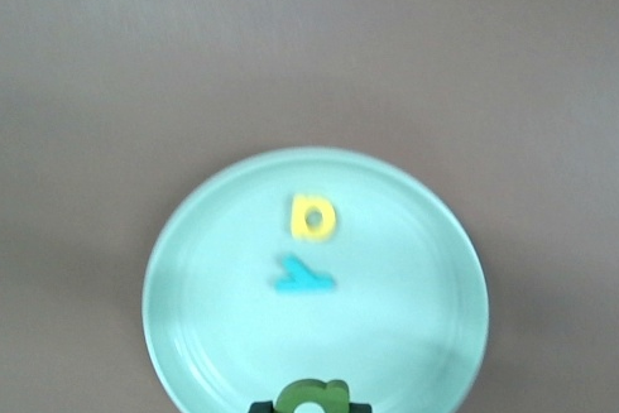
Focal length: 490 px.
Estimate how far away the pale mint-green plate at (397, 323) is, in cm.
27.9
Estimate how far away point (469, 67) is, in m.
0.271
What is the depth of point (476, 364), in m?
0.290
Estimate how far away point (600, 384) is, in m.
0.323
